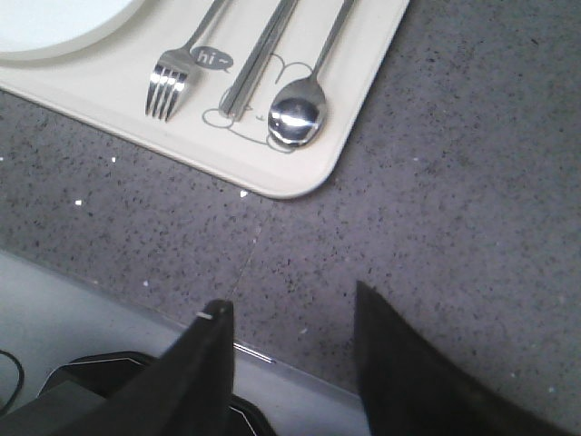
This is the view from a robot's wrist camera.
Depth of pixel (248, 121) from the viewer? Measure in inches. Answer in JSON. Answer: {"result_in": 11.8}
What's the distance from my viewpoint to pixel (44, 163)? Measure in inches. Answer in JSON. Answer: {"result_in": 11.4}
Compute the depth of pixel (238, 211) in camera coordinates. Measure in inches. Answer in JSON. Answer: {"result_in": 10.9}
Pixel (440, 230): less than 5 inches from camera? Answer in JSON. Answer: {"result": false}
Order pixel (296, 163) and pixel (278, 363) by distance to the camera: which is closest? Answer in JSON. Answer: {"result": "pixel (278, 363)"}
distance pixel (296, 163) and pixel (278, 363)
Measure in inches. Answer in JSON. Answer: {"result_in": 4.8}
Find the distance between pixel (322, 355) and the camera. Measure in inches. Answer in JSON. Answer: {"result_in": 9.7}
